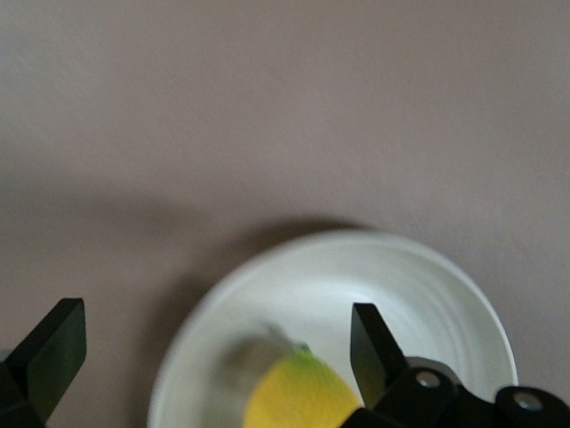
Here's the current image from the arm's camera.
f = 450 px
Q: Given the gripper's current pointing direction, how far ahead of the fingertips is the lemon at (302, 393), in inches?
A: Something like 1.6 in.
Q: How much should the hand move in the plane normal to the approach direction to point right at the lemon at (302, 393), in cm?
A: It's 3.6 cm to the right and 5.4 cm down in the gripper's frame.
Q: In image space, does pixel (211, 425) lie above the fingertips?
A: No.
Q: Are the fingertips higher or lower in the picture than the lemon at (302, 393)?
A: In the picture, the fingertips appear higher than the lemon at (302, 393).
